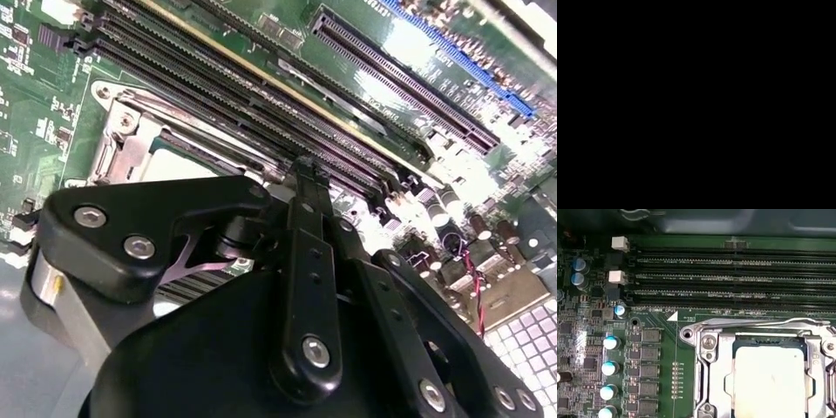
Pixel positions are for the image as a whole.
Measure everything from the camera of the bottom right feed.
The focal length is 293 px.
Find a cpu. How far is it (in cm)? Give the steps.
Pixel: (769, 384)
Endpoints: (725, 386), (804, 386)
Span in pixels = 804 − 725 = 79 px
Physical span ≈ 4.4 cm
Distance from the camera = focal length × physical span / span in pixels = 293 × 4.4 / 79 = 16.3 cm
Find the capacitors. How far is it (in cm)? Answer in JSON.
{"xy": [609, 368], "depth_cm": 16.6}
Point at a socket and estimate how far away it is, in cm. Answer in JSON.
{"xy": [699, 394], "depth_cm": 16.7}
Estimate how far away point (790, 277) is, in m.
0.175
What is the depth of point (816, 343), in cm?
16.5
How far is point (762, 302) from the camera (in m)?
0.174
